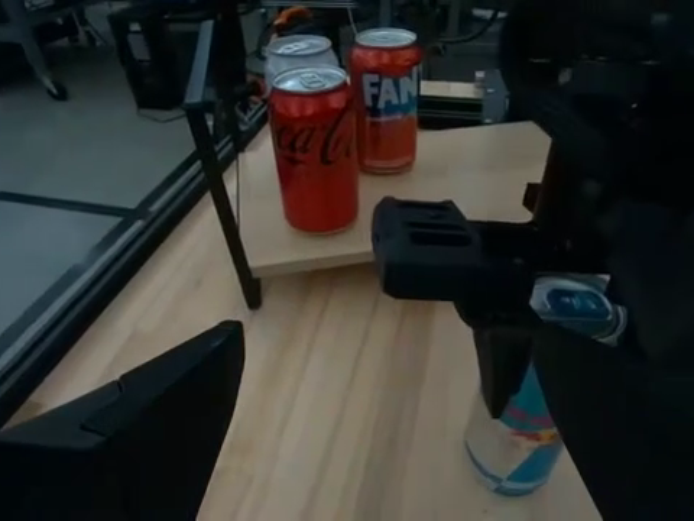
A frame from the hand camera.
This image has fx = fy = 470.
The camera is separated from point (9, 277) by 1806 mm.
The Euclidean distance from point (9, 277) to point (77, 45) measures 3102 mm.
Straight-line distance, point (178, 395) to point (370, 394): 270 mm.
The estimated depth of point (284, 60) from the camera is 385 mm.
